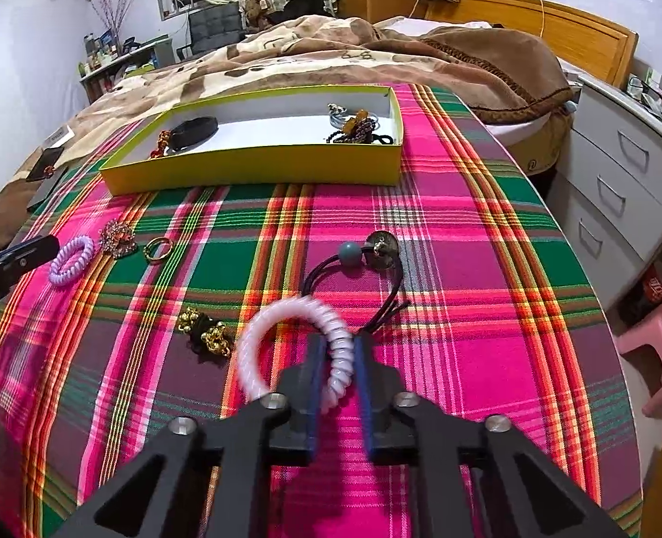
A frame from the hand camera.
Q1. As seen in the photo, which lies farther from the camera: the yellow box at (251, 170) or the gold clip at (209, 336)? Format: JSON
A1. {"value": "yellow box"}

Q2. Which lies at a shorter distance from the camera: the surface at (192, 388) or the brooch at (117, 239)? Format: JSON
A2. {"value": "surface at (192, 388)"}

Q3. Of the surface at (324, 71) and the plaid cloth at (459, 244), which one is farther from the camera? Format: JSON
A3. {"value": "surface at (324, 71)"}

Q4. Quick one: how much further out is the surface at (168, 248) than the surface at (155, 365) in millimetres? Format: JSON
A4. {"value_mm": 55}

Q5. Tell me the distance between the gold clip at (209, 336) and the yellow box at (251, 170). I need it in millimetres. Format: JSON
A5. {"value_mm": 133}

